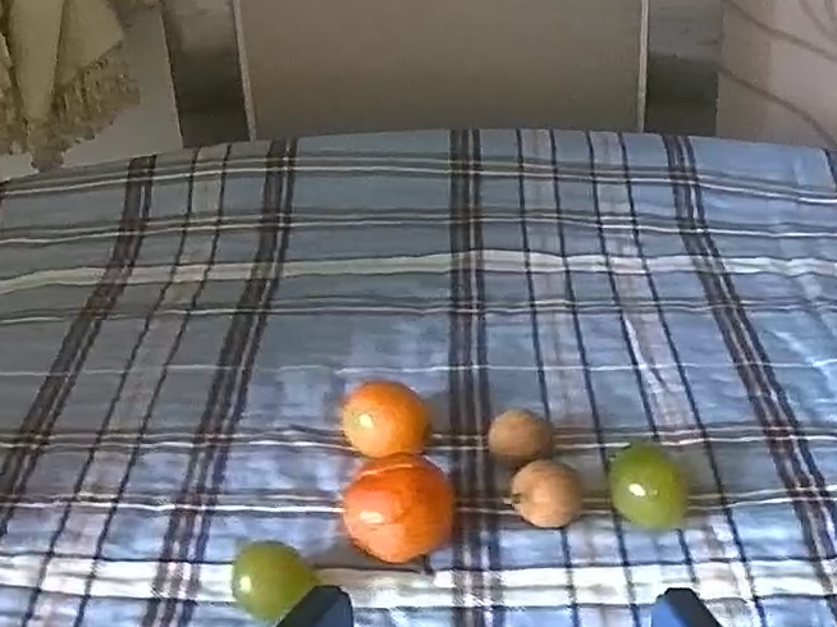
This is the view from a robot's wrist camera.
Would the green fruit located at x=650, y=492 mostly fit inside a crop of the image's left half? Answer in JSON. -> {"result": "no"}
Would the green fruit located at x=650, y=492 have to move rightward in the picture to reach its centre? Answer in JSON. -> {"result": "no"}
